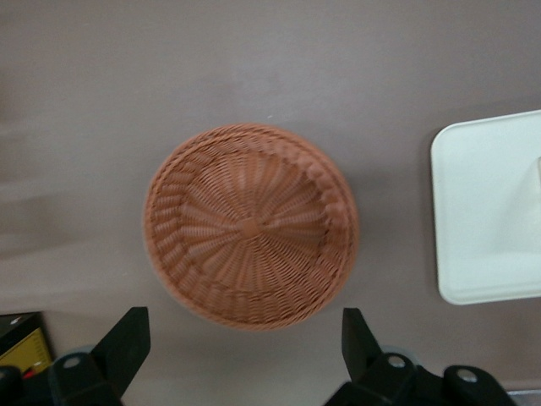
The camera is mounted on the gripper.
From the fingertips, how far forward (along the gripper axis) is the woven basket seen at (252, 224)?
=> 31.9cm.
